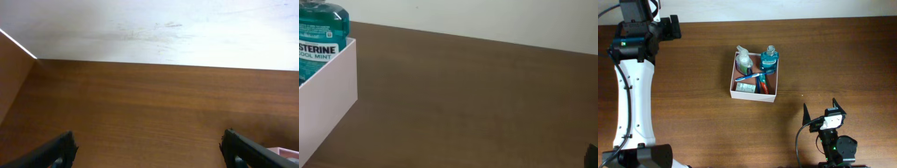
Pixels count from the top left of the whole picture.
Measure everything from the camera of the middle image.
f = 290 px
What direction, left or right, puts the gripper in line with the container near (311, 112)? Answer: left
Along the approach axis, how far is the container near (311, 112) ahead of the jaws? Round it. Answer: about 0.16 meters
